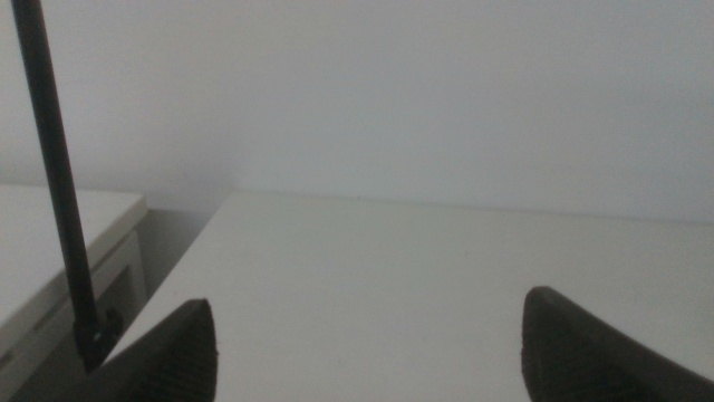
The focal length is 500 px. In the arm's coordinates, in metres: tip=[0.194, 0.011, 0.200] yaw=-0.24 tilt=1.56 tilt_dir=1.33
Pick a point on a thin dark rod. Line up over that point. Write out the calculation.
Thin dark rod: at (56, 191)
Where the gripper would land: below the image
Gap right in the image ≈ -0.239 m
Gap up in the image ≈ 0.278 m
Image right, in the arm's axes = (cos(yaw), sin(yaw)) = (cos(-0.24), sin(-0.24)) = (0.971, -0.238)
Image up, in the arm's axes = (-sin(yaw), cos(yaw)) = (0.238, 0.971)
Move = gap right × image right + gap up × image up = -0.239 × (0.971, -0.238) + 0.278 × (0.238, 0.971) = (-0.166, 0.327) m
Target = tip + move = (0.194, 0.011) + (-0.166, 0.327) = (0.028, 0.338) m
Distance to move = √((-0.166)² + 0.327²) = 0.367 m
Already lined up (within 0.02 m)? 0.367 ≥ 0.02, so no
